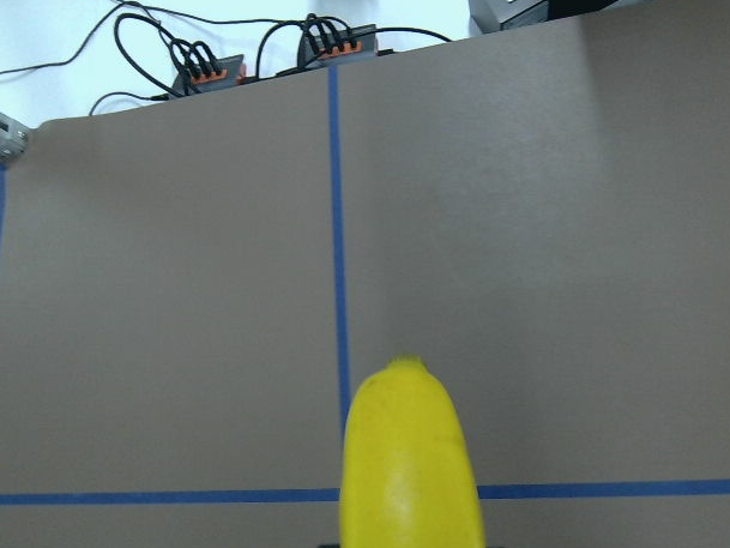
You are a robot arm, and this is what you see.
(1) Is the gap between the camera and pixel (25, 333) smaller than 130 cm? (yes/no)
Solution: yes
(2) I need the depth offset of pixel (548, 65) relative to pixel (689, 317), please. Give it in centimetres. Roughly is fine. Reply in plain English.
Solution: Pixel (548, 65) sits deeper in the scene than pixel (689, 317), by 8 cm.
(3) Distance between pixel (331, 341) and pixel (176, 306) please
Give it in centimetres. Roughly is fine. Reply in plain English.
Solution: Between pixel (331, 341) and pixel (176, 306), the distance is 16 cm.
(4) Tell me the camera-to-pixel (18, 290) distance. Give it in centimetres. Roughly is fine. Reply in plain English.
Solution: The camera sees pixel (18, 290) at a depth of 58 cm.
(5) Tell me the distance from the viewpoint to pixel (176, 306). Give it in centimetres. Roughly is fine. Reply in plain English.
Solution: In camera coordinates, pixel (176, 306) has a depth of 53 cm.
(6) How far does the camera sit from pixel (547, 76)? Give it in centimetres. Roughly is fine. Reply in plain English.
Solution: From where the picture was taken, pixel (547, 76) is about 49 cm away.
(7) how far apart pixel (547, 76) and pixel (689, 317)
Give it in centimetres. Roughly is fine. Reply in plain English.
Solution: Pixel (547, 76) and pixel (689, 317) are 24 cm apart.
